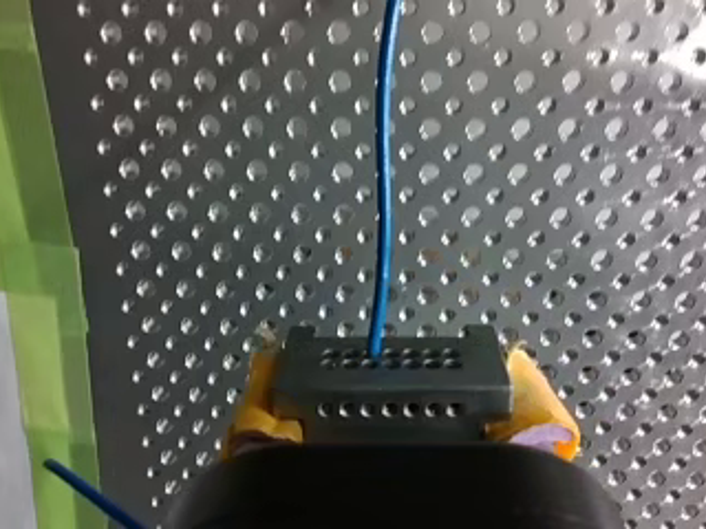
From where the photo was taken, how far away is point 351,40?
287mm

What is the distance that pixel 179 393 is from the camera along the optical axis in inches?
13.87

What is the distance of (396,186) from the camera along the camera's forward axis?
0.999 feet

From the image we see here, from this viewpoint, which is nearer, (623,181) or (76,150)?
(623,181)

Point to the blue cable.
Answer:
[384,175]

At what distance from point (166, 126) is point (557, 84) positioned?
175 millimetres

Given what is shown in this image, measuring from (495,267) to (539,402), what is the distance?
0.19m

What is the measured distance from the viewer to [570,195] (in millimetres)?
297

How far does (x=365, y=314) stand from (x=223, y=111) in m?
0.12

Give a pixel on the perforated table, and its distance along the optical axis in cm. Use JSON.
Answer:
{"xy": [627, 221], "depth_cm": 29.8}

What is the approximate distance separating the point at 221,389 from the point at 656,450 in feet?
0.74

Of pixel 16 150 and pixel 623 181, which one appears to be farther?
pixel 16 150

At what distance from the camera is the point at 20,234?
333 mm

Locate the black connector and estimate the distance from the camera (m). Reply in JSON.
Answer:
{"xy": [391, 382], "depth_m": 0.125}

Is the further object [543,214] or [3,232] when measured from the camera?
[3,232]

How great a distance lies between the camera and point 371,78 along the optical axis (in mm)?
291

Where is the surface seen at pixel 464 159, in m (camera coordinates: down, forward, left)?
(-0.047, 0.298, -0.050)

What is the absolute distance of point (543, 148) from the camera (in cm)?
29.6

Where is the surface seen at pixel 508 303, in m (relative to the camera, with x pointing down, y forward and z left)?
(0.019, 0.320, -0.076)

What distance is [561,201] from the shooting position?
0.30m
